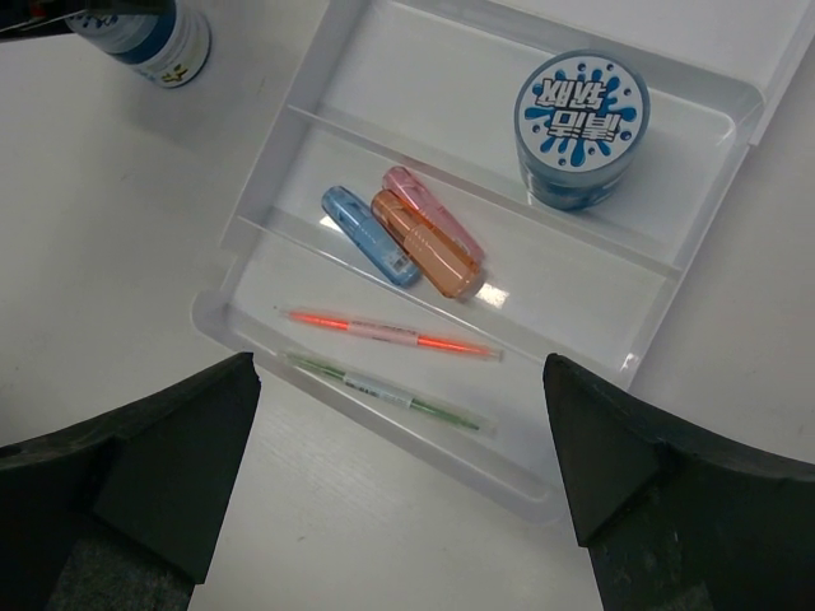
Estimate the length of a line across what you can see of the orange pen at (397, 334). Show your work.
True span ~ 14.9 cm
Edge pixels: (286, 314), (500, 354)
Span in pixels = sqrt((500 - 286)**2 + (354 - 314)**2) = 218 px
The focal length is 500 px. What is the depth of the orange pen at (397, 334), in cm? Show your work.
Distance from the camera = focal length * true span / span in pixels = 500 * 14.9 / 218 = 34.2 cm
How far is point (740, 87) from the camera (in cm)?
26.6
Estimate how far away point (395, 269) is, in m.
0.317
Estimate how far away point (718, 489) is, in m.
0.062
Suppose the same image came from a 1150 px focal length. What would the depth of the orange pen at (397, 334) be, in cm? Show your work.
Distance from the camera = focal length * true span / span in pixels = 1150 * 14.9 / 218 = 78.6 cm
